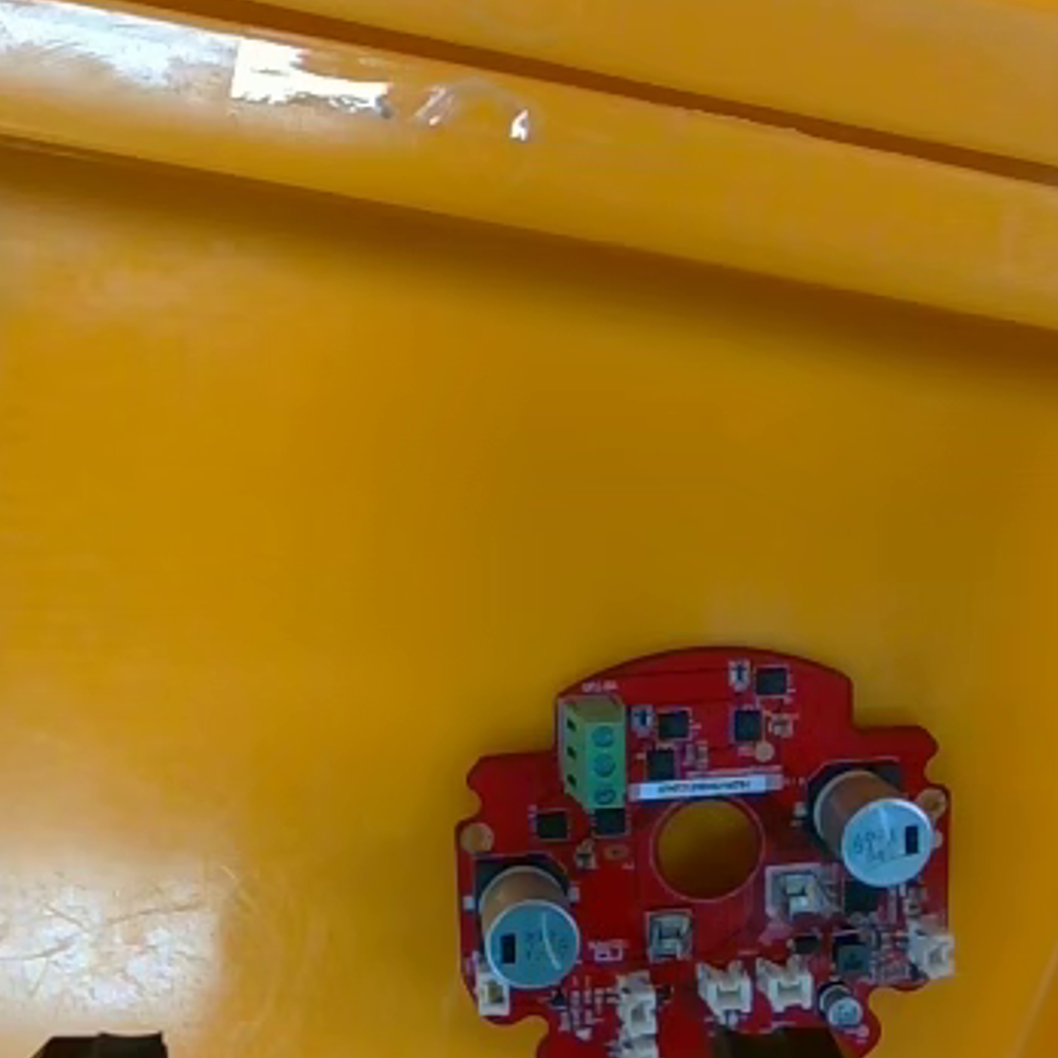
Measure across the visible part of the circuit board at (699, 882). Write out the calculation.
Actual size ≈ 9.1 cm
Opposite edges: (458, 887), (946, 877)
Apparent size = √((946 - 458)² + (887 - 877)²) = 488 px
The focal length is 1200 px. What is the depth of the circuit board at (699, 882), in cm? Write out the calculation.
Depth = focal length × actual size / apparent size = 1200 × 9.1 / 488 = 22.4 cm
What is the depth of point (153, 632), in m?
0.207
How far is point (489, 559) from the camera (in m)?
0.207
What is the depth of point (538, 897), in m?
0.204
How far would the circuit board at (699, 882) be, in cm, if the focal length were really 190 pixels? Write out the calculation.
Depth = focal length × actual size / apparent size = 190 × 9.1 / 488 = 3.5 cm
